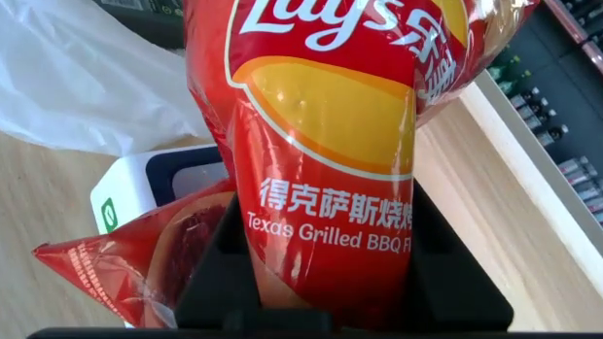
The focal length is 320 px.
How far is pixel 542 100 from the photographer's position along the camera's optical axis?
143.3 cm

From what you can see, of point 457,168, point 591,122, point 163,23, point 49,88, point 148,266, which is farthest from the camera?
point 591,122

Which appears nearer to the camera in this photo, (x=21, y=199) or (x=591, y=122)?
(x=21, y=199)

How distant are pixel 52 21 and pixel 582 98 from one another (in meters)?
1.82

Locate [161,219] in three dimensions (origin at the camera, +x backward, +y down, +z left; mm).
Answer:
(-95, 15, 42)

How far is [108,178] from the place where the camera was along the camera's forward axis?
17.9 centimetres

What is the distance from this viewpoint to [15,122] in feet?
0.56

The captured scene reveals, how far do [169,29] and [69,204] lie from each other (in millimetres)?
179

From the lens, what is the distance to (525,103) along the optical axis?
1.46 m

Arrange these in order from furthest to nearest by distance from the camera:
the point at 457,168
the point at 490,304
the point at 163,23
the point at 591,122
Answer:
the point at 591,122, the point at 457,168, the point at 163,23, the point at 490,304

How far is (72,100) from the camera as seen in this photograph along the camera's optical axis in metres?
0.17

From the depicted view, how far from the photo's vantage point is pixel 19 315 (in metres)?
0.16

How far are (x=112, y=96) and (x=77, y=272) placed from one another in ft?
0.39

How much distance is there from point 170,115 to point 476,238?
1.287 feet

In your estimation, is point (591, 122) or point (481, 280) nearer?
point (481, 280)

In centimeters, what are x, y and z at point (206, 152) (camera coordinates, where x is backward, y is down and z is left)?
(-20.1, -1.1, 6.0)

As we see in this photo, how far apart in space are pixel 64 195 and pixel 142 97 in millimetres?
80

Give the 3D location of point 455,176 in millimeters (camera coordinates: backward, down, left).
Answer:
(-408, 9, -199)

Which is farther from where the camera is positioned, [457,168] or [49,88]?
[457,168]

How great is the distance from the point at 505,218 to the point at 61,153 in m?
0.45

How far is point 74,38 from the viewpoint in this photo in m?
0.15

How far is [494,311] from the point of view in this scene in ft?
0.21

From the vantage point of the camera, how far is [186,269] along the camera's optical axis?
90 millimetres
